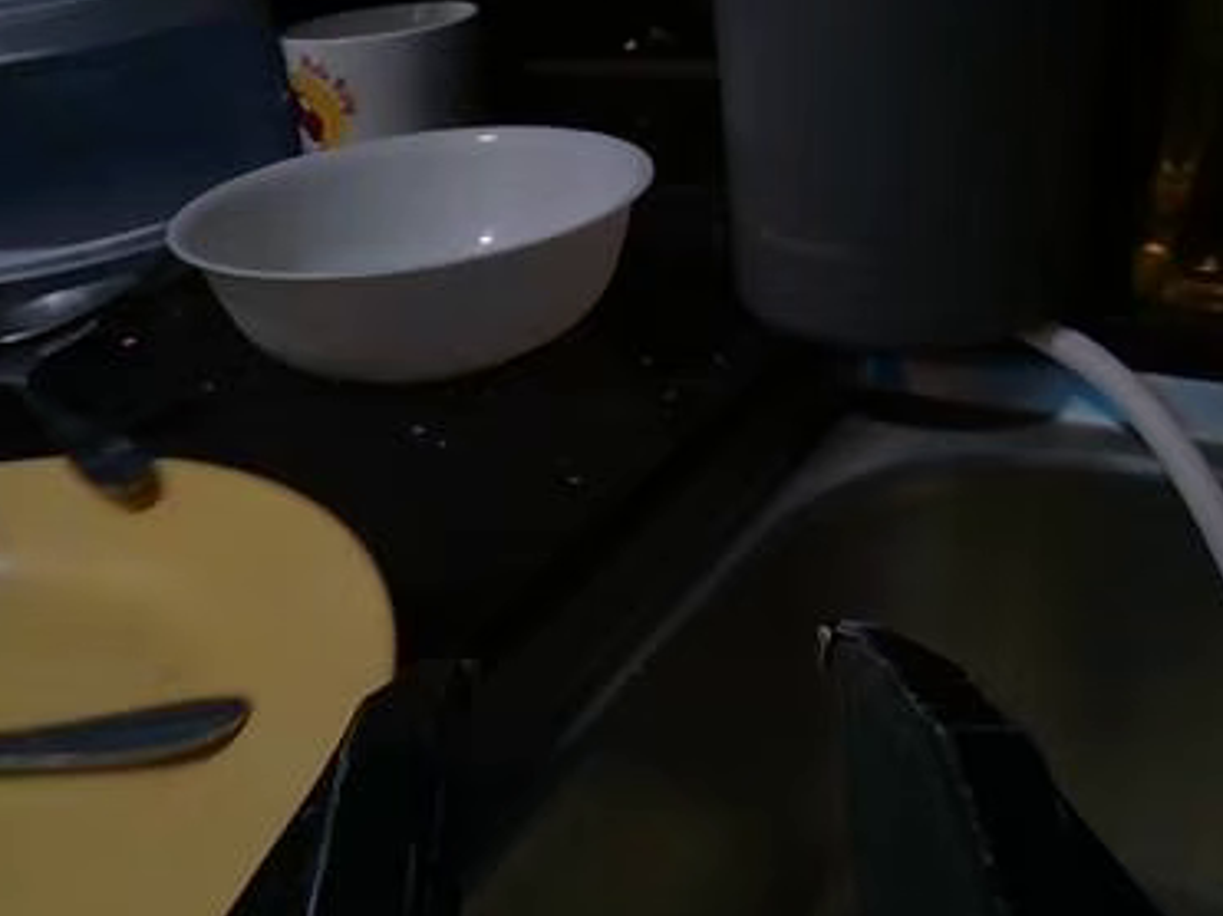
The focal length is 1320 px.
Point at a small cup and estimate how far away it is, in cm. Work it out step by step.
Position in the image: (377, 70)
Endpoints: (294, 88), (472, 55)
Size in the image = √((472 − 294)² + (88 − 55)²) = 181 px
Physical size ≈ 7.4 cm
Distance from the camera = focal length × physical size ÷ size in the image = 1320 × 7.4 ÷ 181 = 54.0 cm
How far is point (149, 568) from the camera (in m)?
0.302
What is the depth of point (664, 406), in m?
0.377
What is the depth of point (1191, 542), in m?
0.372
